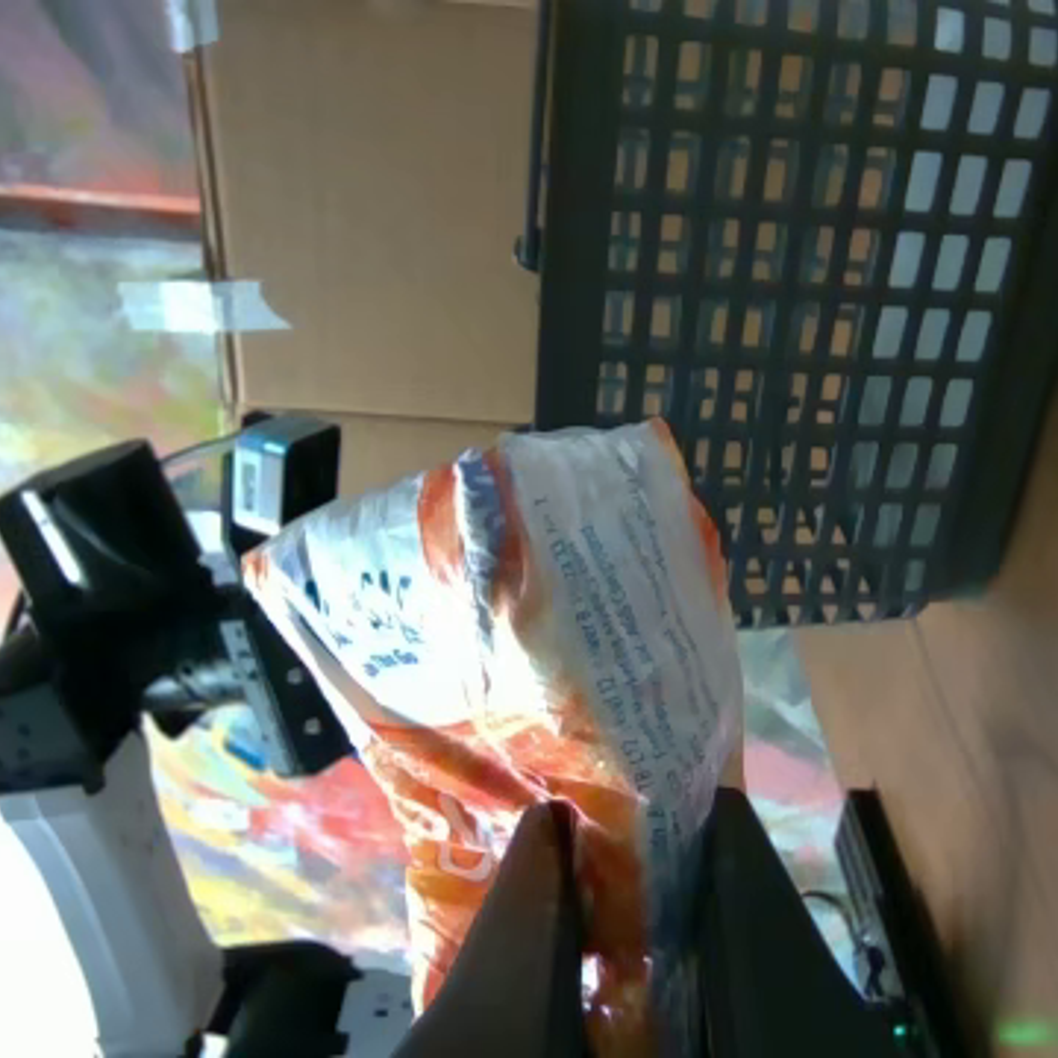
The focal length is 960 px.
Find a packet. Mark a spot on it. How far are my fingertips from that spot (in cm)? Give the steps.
Where the fingertips would meet: at (612, 875), depth ~ 9.5 cm
Packet: at (509, 589), depth ~ 7.7 cm
Forward = object depth - fingertip depth = 7.7 - 9.5 = -1.8 cm
Right of the fingertips ~ -0.8 cm
Down from the fingertips ~ -3.0 cm
Total distance = sqrt(forward**2 + right**2 + down**2) = sqrt((-1.8)**2 + (-0.8)**2 + (-3.0)**2) = 3.6 cm
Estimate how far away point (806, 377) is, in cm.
48.1
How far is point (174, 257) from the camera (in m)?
0.93
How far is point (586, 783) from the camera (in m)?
0.08
